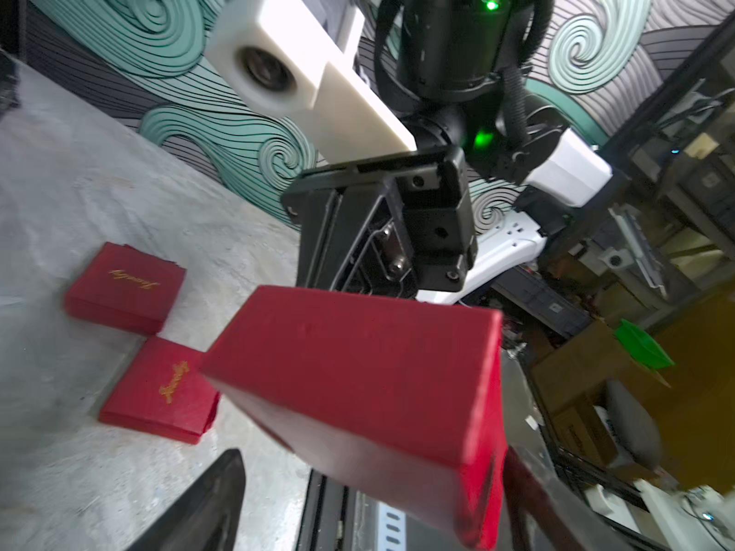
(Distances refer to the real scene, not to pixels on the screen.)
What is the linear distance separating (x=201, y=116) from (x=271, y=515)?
2.123 feet

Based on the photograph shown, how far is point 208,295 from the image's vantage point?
430 mm

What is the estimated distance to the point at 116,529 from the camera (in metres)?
0.237

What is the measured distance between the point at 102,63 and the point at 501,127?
2.391 ft

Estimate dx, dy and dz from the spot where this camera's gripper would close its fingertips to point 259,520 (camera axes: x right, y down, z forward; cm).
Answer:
(-10.4, 16.4, 19.4)

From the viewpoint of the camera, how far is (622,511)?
0.615m

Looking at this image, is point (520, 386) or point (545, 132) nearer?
point (545, 132)

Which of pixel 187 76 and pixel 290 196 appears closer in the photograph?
pixel 290 196

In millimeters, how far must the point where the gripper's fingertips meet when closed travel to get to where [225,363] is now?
52

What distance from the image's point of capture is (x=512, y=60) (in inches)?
8.09

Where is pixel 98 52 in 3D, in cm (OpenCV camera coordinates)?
(-48.4, -37.7, 57.2)

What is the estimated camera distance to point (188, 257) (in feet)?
1.489

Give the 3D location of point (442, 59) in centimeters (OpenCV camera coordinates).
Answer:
(4.4, -11.9, 18.3)

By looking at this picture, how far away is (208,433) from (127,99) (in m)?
0.630

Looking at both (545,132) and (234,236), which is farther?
(234,236)

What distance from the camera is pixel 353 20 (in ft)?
0.387

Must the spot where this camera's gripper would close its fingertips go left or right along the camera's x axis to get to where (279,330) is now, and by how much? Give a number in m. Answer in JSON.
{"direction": "left", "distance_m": 0.029}

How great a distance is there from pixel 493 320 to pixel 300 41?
0.359 ft

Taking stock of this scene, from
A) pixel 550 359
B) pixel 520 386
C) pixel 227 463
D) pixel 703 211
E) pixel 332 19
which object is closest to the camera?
pixel 227 463

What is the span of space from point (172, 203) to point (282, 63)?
49.0 centimetres

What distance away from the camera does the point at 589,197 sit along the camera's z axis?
1.220 feet

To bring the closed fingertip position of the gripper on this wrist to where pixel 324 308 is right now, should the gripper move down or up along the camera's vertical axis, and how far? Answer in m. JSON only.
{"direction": "up", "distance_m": 0.043}

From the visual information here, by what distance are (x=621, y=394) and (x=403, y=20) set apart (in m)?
2.226

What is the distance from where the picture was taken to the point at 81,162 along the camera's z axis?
46.6cm

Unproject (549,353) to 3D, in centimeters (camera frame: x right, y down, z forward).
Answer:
(119.4, 48.1, 199.9)

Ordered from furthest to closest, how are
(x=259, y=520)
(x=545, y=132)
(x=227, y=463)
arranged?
(x=259, y=520), (x=545, y=132), (x=227, y=463)

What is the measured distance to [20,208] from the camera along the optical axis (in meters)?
0.369
